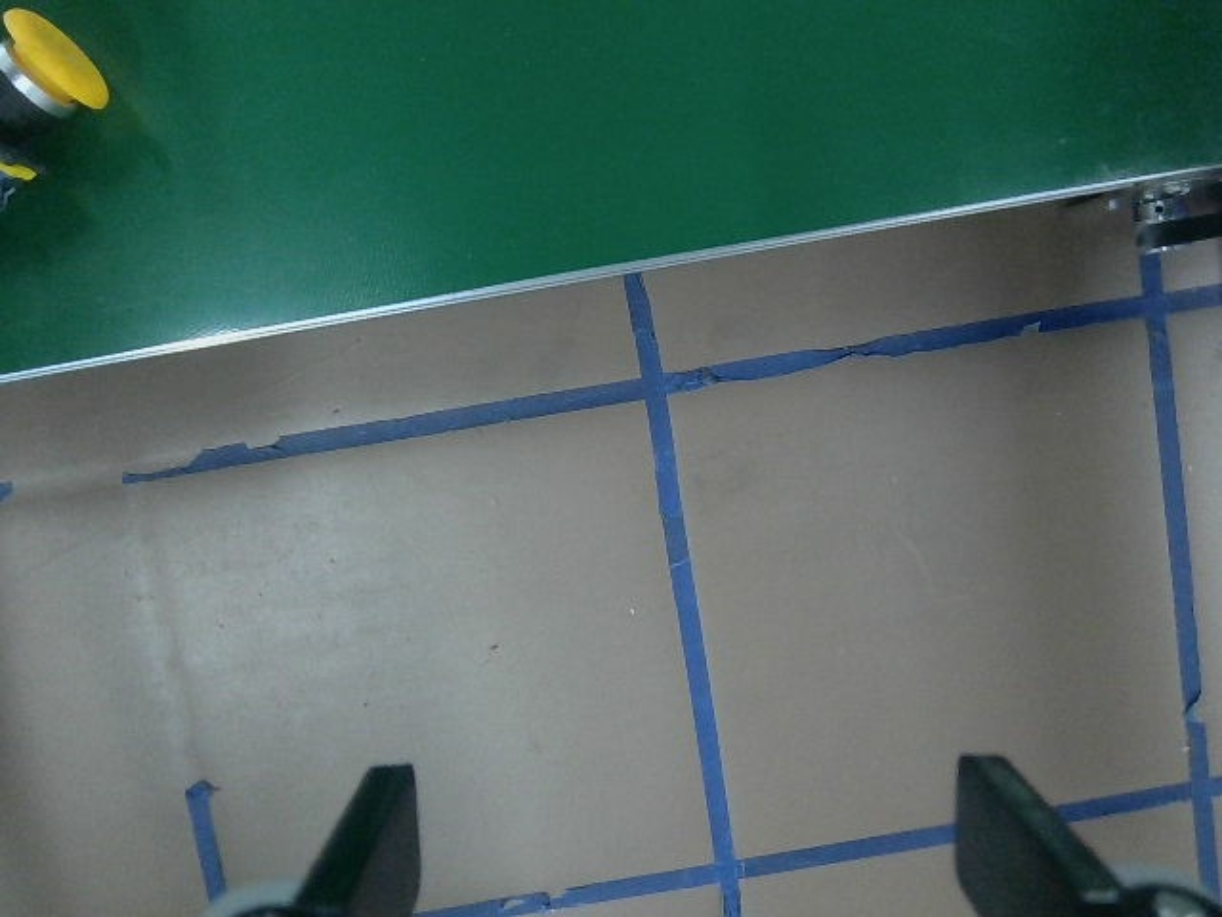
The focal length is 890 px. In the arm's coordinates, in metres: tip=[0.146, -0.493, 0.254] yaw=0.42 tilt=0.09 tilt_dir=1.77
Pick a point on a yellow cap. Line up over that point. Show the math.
Yellow cap: pixel (48, 56)
Spot straight below the gripper: (631, 566)
Gap right in the image ≈ -0.205 m
Gap up in the image ≈ 0.199 m
Image right, in the arm's axes = (cos(yaw), sin(yaw)) = (cos(0.42), sin(0.42)) = (0.913, 0.408)
Image up, in the arm's axes = (-sin(yaw), cos(yaw)) = (-0.408, 0.913)
Move = gap right * image right + gap up * image up = -0.205 * (0.913, 0.408) + 0.199 * (-0.408, 0.913) = (-0.268, 0.098) m
Target = tip + move = (0.146, -0.493) + (-0.268, 0.098) = (-0.122, -0.395) m
Distance to move = sqrt((-0.268)^2 + 0.098^2) = 0.285 m
Lined up before the move (within 0.02 m)? 0.285 >= 0.02, so no
